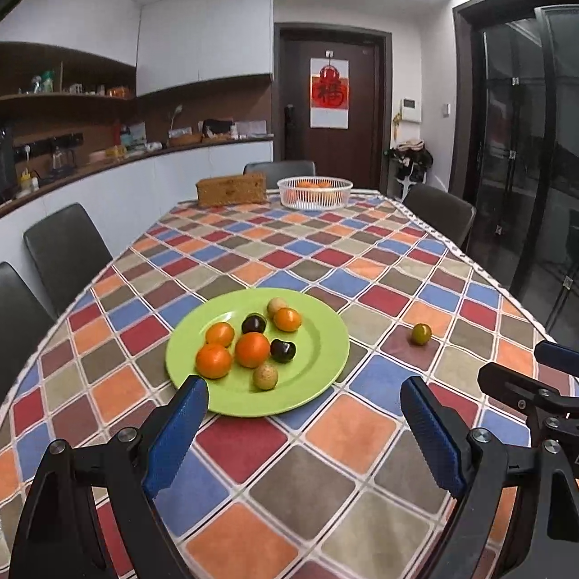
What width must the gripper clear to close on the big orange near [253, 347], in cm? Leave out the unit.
3.8
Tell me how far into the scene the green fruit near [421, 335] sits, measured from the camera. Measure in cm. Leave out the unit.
33.4
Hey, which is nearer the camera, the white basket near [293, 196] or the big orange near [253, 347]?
big orange
